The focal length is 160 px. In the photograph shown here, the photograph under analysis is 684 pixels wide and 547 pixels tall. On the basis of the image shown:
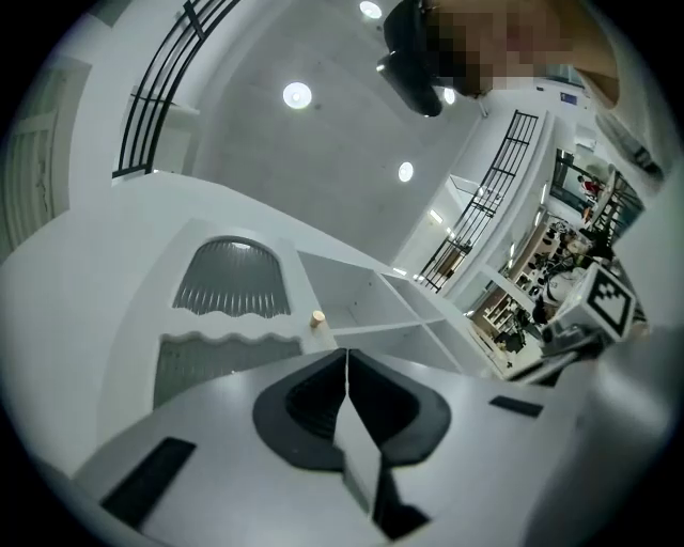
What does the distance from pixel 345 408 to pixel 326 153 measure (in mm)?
4964

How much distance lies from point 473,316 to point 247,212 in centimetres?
914.1

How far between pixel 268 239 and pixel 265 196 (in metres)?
4.456

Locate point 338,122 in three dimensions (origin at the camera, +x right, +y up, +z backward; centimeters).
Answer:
(-15.1, 390.1, -329.4)

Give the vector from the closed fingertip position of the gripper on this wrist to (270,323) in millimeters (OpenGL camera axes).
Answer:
(-117, -22, -115)

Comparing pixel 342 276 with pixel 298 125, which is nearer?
pixel 342 276

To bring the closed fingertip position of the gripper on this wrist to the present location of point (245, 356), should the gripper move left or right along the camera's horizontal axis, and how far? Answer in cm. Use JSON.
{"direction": "left", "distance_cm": 13.2}

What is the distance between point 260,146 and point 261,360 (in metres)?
4.709

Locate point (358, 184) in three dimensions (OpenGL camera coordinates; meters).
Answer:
(0.444, 2.724, -4.602)

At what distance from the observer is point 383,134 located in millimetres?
3755

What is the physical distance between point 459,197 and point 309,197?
580.6cm

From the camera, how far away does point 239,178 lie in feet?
11.022

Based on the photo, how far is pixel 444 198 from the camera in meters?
5.466

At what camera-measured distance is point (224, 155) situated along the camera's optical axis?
283.2 cm

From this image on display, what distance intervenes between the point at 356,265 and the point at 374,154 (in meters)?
4.952

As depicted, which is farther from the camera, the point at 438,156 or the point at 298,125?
the point at 438,156

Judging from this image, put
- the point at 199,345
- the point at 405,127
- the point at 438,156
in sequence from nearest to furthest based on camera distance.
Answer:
1. the point at 199,345
2. the point at 405,127
3. the point at 438,156

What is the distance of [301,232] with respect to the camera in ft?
4.795

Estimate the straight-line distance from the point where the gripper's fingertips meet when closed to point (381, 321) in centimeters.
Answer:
58.6

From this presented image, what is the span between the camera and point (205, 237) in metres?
0.288

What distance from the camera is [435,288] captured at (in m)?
4.670

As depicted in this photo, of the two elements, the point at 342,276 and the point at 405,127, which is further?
the point at 405,127

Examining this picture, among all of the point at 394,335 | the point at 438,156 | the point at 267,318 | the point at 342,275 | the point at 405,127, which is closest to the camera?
the point at 267,318

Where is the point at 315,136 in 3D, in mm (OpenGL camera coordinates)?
(-722, 3496, -3385)

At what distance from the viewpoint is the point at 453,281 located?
364.4 cm

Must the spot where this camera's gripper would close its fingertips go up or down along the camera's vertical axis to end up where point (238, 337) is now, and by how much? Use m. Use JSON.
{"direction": "down", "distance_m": 0.032}

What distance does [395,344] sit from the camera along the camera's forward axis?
0.541m
